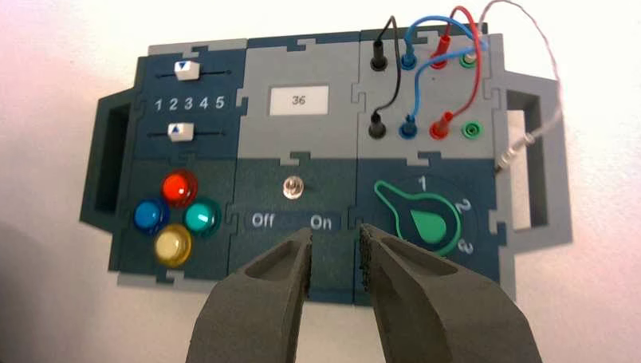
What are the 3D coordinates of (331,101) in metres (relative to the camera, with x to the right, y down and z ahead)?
(0.009, -0.065, 0.276)

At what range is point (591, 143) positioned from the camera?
277mm

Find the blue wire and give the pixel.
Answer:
(446, 19)

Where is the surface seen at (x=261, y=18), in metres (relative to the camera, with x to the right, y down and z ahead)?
(-0.066, -0.185, 0.381)

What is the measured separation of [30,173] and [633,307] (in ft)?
2.103

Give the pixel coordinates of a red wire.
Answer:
(466, 13)

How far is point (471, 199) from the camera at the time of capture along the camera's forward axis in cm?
24.4

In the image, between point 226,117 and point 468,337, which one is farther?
point 226,117

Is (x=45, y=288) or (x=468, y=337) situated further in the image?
(x=45, y=288)

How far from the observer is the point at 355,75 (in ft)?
0.904

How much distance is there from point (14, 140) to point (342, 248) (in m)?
0.469

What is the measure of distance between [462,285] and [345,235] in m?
0.174

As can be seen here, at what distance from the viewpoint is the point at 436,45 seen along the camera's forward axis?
10.50 inches

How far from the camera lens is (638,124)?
27.6 centimetres

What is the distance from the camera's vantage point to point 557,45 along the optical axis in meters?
0.304

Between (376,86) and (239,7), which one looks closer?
(376,86)

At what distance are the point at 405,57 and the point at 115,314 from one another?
15.54 inches

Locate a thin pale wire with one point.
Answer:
(548, 47)

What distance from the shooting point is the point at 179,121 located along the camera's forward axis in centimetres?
29.7

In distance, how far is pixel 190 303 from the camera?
0.354 m
